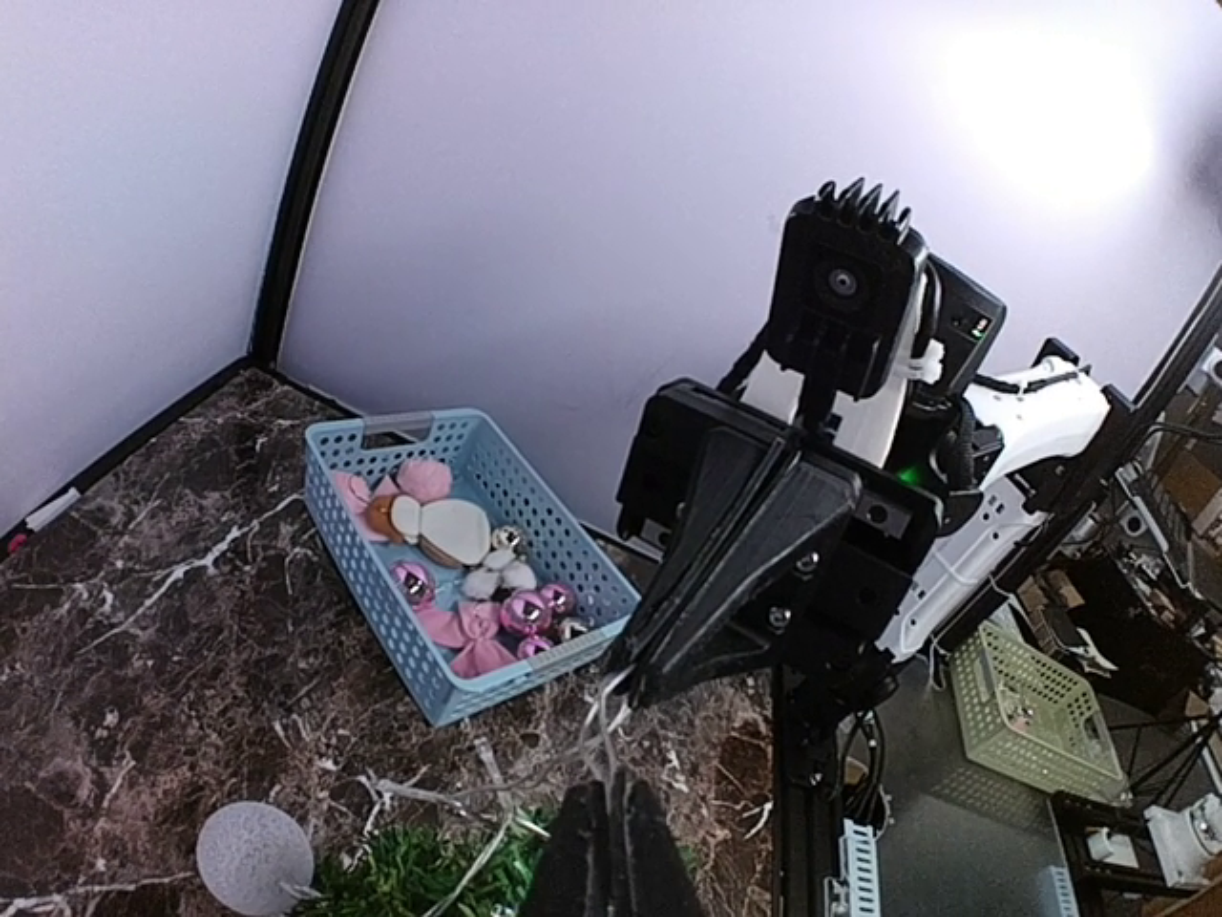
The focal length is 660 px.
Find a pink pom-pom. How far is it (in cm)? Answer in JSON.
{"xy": [426, 478], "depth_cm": 64.4}
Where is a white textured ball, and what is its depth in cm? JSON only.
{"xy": [252, 851], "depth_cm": 20.2}
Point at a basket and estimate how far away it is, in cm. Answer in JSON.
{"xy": [493, 476], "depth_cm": 69.0}
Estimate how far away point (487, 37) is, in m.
0.572
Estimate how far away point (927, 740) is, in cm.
69.5
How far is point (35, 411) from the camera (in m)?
0.408
